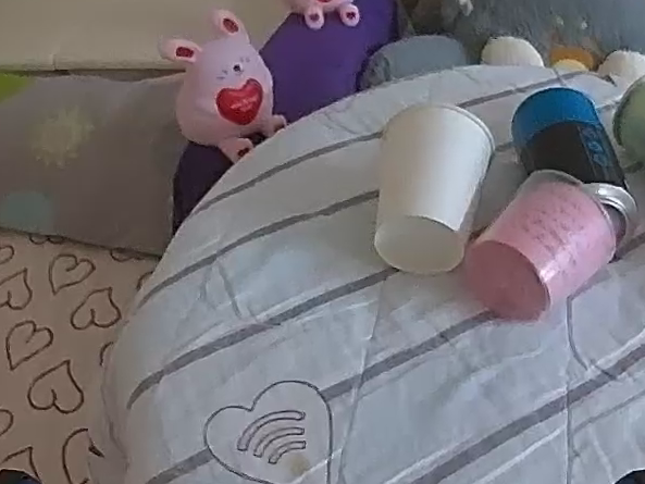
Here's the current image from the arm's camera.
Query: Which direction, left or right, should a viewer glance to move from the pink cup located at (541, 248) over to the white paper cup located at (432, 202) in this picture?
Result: Left.
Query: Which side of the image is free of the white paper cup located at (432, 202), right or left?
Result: Left.
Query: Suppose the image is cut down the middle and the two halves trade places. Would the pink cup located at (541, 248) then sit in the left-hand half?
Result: Yes.
